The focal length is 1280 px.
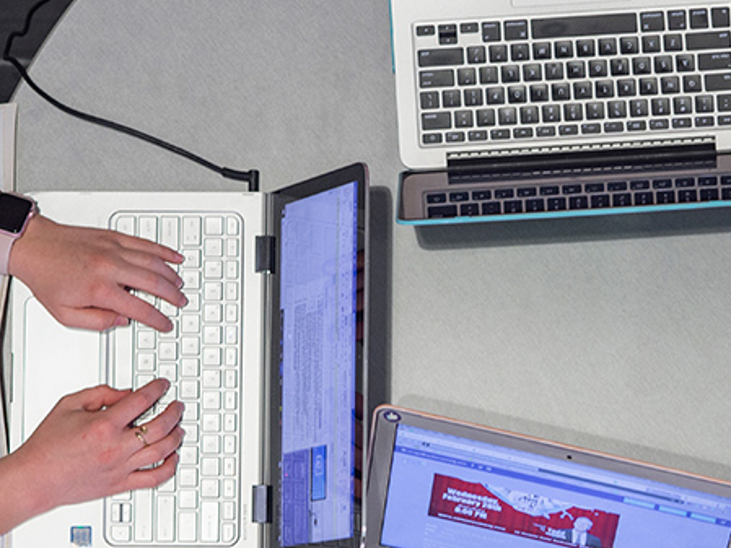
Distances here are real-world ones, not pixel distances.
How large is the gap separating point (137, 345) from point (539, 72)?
1.81ft

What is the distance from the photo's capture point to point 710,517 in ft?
4.27

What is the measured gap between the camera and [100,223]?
152 centimetres

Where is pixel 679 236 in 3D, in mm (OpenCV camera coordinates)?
(358, -43, 1436)

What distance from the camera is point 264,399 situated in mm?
1464

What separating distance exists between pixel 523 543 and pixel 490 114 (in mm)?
478

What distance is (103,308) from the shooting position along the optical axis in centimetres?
148

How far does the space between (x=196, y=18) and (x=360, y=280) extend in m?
0.40

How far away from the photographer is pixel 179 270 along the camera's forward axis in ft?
4.91

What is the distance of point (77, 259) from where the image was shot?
1483mm

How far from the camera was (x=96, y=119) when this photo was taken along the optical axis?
154cm

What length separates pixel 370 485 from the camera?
4.50 feet

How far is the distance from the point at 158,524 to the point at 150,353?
19 centimetres

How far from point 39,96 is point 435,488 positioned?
2.16 feet

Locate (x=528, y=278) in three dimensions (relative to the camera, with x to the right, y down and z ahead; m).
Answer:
(0.19, 0.01, 1.45)

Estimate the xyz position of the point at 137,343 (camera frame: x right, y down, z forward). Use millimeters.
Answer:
(-257, 81, 1495)

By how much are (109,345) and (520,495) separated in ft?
1.65

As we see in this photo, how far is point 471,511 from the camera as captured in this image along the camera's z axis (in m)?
1.36
